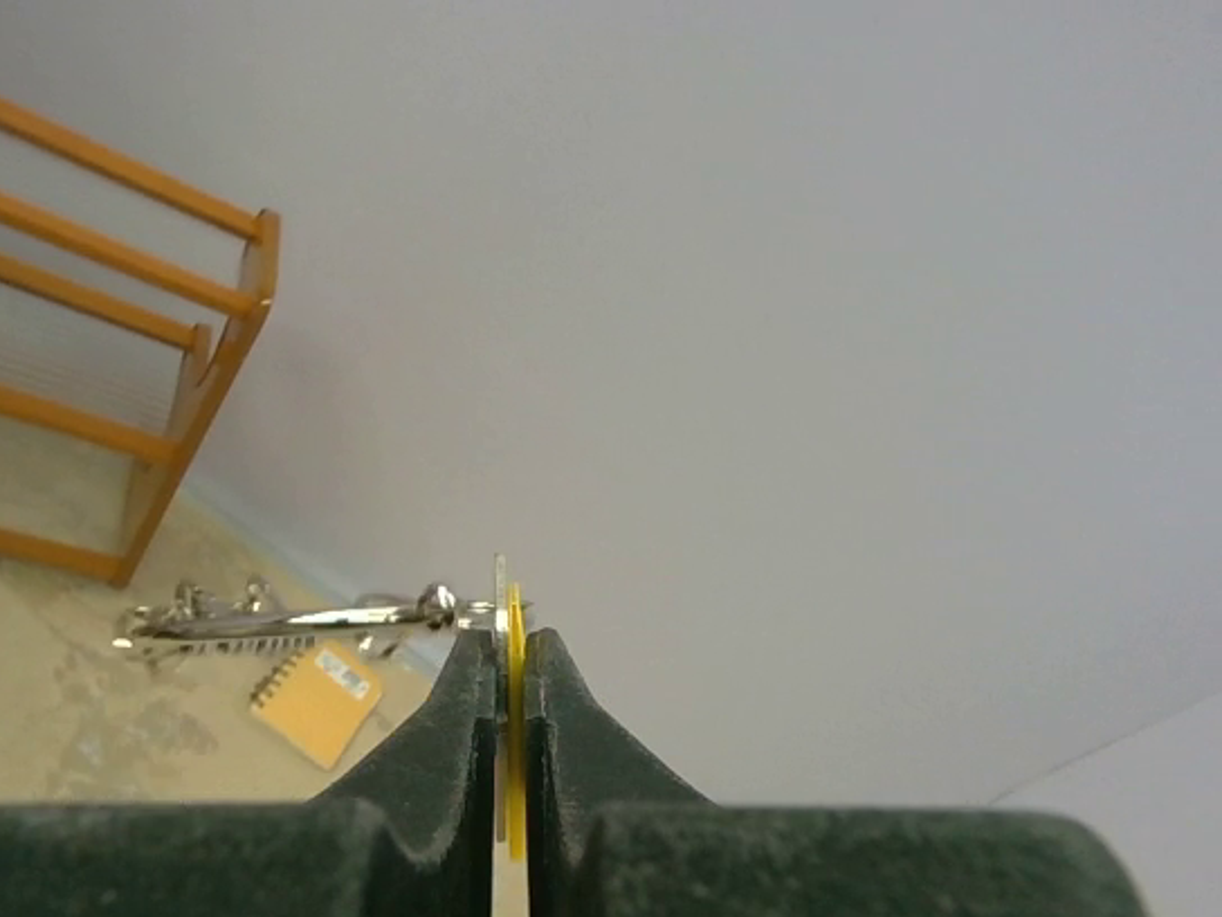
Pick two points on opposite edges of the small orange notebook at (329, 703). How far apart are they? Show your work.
Real span ≈ 8.2 cm
Edges: (282, 666), (359, 727)
Span in pixels = √((359 − 282)² + (727 − 666)²) = 98 px
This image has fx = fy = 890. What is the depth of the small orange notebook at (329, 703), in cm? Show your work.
Distance from the camera = focal length × real span / span in pixels = 890 × 8.2 / 98 = 74.5 cm
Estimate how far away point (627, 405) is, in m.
0.664
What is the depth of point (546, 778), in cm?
8.6
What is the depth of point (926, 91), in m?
0.509
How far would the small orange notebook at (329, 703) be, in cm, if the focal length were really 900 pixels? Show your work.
Distance from the camera = focal length × real span / span in pixels = 900 × 8.2 / 98 = 75.3 cm
